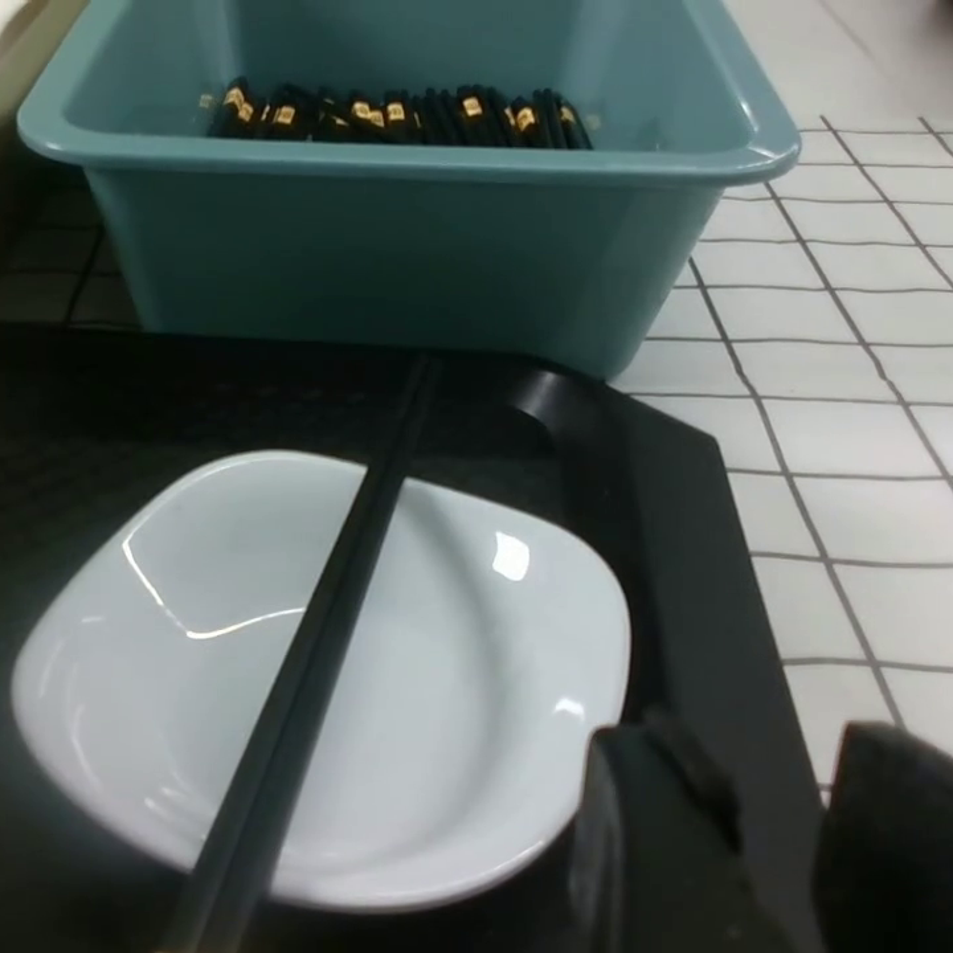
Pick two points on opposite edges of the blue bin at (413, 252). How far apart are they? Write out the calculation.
Physical size ≈ 18.6 cm
Edge pixels: (93, 190), (723, 190)
Size in pixels = 723 − 93 = 630 px
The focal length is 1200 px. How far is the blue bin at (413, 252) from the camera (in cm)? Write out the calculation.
Distance = focal length × physical size ÷ size in pixels = 1200 × 18.6 ÷ 630 = 35.4 cm
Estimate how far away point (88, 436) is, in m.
0.390
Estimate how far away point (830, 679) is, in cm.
31.6
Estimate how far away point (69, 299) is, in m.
0.461
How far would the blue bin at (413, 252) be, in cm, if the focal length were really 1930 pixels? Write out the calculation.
Distance = focal length × physical size ÷ size in pixels = 1930 × 18.6 ÷ 630 = 57.0 cm
